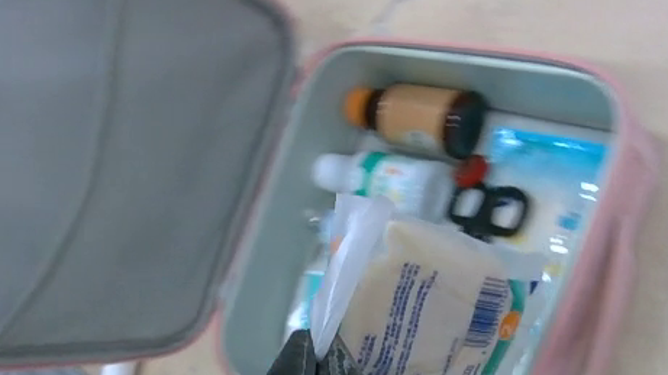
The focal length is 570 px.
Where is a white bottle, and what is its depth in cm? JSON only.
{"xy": [418, 186], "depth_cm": 37.5}
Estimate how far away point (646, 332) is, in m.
0.325
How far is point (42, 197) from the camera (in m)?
0.286
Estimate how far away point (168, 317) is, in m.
0.400
